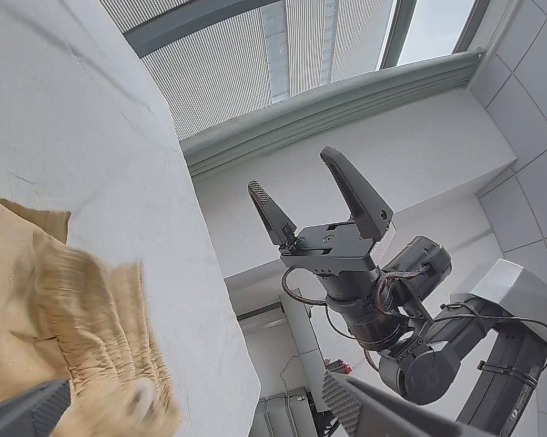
pixel (371, 61) range from camera (m)	1.79
depth reading for pixel (395, 147) (m)	2.08
which nearer pixel (150, 76) or pixel (355, 364)	pixel (150, 76)
camera depth of pixel (192, 326) (m)	0.45
